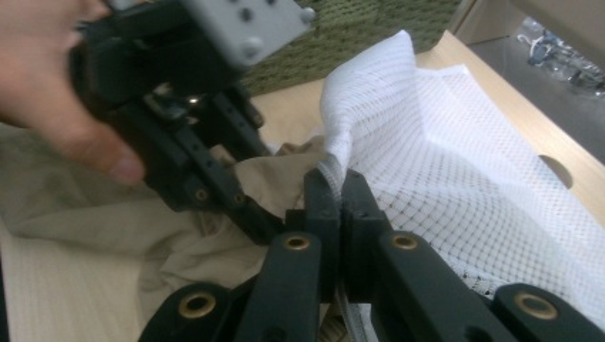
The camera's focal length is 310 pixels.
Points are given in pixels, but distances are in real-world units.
how far away is the spot at pixel (74, 271) from the spot at pixel (540, 90)
Round it.
Answer:
190 centimeters.
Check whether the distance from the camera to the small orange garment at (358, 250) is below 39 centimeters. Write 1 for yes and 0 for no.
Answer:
No small orange garment in this image.
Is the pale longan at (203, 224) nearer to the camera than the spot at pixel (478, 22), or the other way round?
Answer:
Not in frame.
Any garment in view? Write 1 for yes and 0 for no.
Answer:
1
Depth to the spot at pixel (521, 79), please. Round it.
Answer:
152 centimeters.
